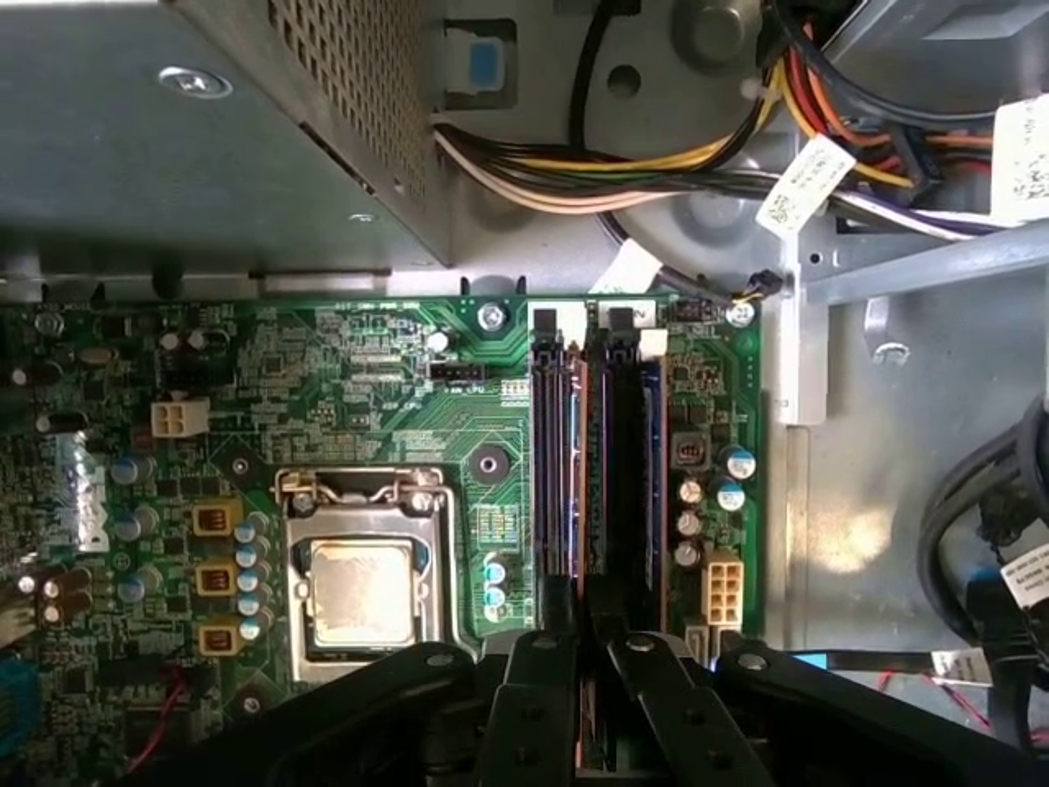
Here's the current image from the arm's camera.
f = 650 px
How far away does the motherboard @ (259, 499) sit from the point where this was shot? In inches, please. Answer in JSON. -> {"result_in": 7.7}
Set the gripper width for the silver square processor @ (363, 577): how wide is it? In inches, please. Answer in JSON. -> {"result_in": 1.2}
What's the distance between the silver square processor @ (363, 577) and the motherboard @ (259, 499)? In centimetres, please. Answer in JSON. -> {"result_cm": 3.9}
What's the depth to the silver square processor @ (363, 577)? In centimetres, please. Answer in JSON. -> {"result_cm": 19.1}
